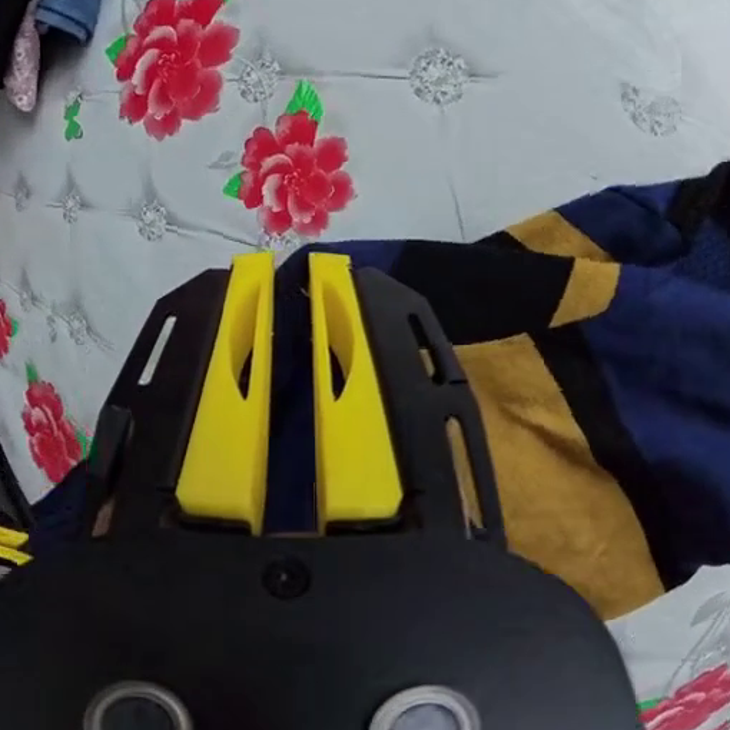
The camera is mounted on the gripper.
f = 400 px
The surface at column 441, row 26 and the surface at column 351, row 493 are 224mm apart.
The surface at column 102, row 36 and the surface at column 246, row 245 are 265mm apart.
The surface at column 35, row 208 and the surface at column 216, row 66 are 256mm apart.
